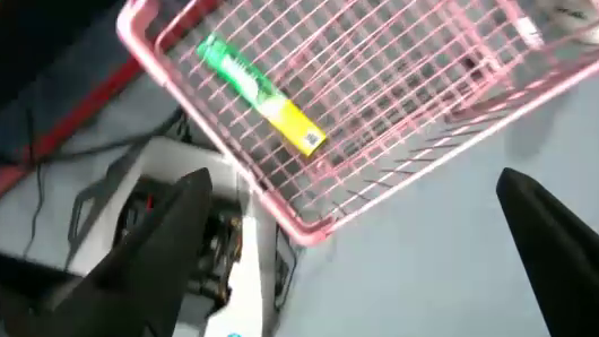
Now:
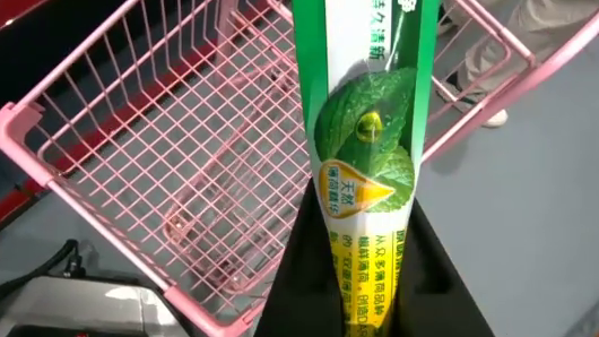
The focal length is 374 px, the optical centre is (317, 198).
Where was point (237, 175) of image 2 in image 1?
[333, 61]
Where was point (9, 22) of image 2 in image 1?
out of view
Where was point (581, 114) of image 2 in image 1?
out of view
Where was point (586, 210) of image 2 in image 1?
out of view
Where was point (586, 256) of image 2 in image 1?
out of view
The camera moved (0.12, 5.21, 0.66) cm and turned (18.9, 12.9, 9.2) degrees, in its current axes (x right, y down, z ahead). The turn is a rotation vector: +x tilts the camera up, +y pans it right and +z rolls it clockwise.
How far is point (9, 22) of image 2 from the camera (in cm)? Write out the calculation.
Same point in image 1: out of view, so can't triangulate
Depth ≈ 64.0 cm
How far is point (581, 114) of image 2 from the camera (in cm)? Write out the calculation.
Same point in image 1: out of view, so can't triangulate
Depth ≈ 133.2 cm
